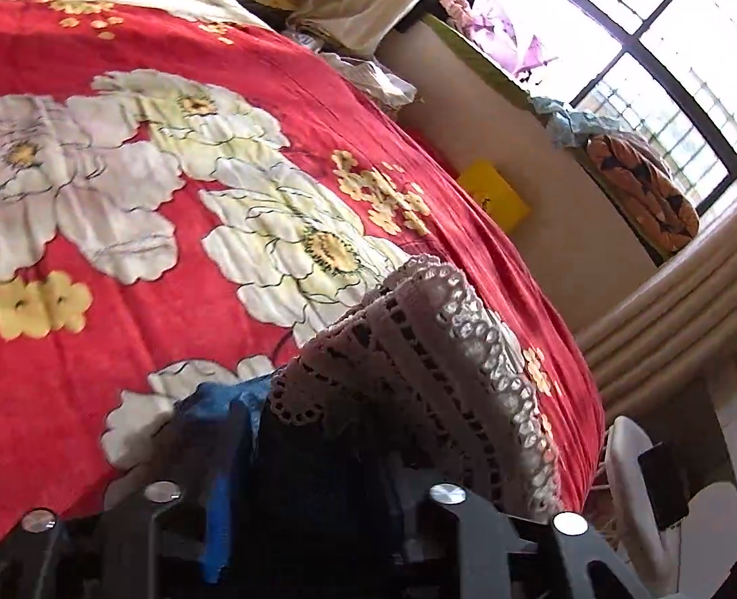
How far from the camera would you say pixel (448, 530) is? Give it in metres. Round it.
Somewhere near 0.07 metres.
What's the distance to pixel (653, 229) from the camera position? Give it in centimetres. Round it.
The depth is 130 centimetres.
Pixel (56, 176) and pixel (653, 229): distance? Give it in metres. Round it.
I get 1.70 metres.
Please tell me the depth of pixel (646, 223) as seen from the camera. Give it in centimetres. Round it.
Maybe 131 centimetres.
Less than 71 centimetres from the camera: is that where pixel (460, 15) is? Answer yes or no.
no
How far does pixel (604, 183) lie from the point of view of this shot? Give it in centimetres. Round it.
I'd estimate 138 centimetres.
